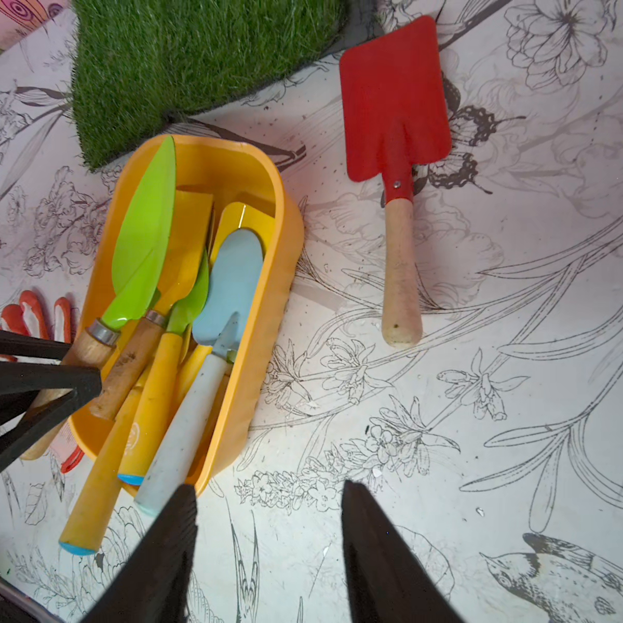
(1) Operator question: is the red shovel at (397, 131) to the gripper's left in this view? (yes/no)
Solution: No
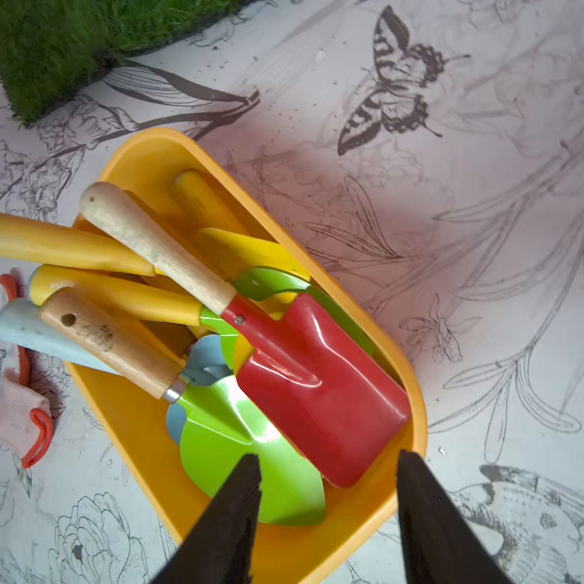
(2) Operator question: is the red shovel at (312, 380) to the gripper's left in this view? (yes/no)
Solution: Yes
